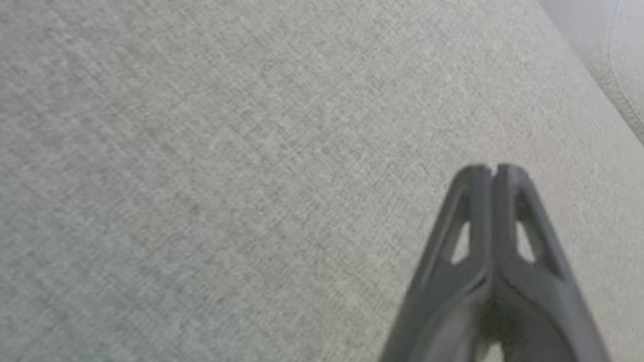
Q: Determine whether the spot at pixel (32, 279) is positioned farther from the camera than the spot at pixel (264, 57).
A: no
Q: quick check: the spot at pixel (345, 116) or the spot at pixel (500, 82) closer to cam?
A: the spot at pixel (345, 116)
Q: How much distance separates the camera from the spot at pixel (502, 138)? A rough figure will do. Write numbers in words.
A: twenty-six centimetres
Q: Tell me the distance between the camera and the spot at pixel (520, 275). A rough figure will do. Write numbers in words.
A: seven centimetres
Q: how far apart the spot at pixel (99, 337) and the spot at pixel (345, 116)
A rough figure will do. Write numbers in words.
A: ten centimetres
Q: Find the depth of the spot at pixel (99, 337). A rough figure will do. Write numbers in words.
A: fourteen centimetres
Q: If I drew a straight line from the spot at pixel (264, 57) to the spot at pixel (502, 138), how long would it be? A rough figure will do. Write numbers in words.
A: eleven centimetres
